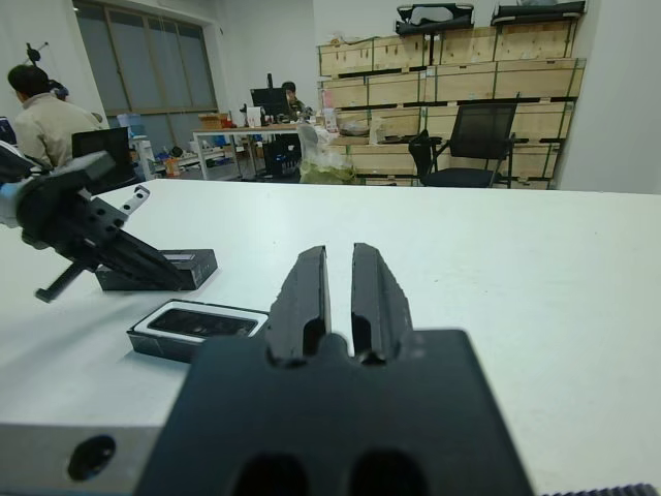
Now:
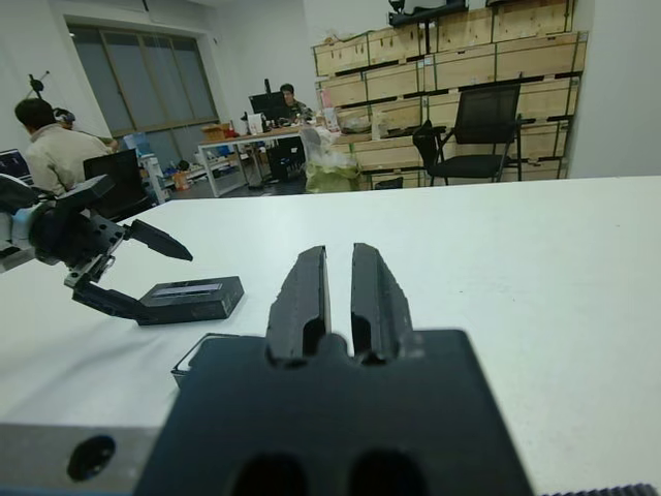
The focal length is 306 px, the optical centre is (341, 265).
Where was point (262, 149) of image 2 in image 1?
[259, 143]
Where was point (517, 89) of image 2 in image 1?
[514, 108]
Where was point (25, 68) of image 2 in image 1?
[23, 36]
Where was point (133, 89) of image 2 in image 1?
[132, 69]
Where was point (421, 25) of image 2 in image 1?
[427, 36]
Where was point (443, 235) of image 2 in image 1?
[428, 229]
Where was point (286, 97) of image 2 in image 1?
[287, 94]
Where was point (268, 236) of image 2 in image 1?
[251, 217]
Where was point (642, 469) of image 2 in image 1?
[609, 460]
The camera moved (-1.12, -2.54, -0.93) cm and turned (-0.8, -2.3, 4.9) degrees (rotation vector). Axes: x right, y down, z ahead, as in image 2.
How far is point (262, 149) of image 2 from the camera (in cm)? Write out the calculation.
Same point in image 1: (259, 143)
Lens distortion: small
Corrected for the turn = (259, 143) rotated by (0.8, 2.3, -4.9) degrees = (261, 146)
Disparity in y = 146 - 149 = -3 px, too small to triangulate
Depth by eye ≈ 401.7 cm
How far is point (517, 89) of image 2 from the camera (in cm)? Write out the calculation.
Same point in image 1: (514, 108)
Lens distortion: small
Corrected for the turn = (514, 108) rotated by (0.8, 2.3, -4.9) degrees = (517, 84)
Disparity in y = 84 - 89 = -5 px, too small to triangulate
Depth by eye ≈ 196.6 cm
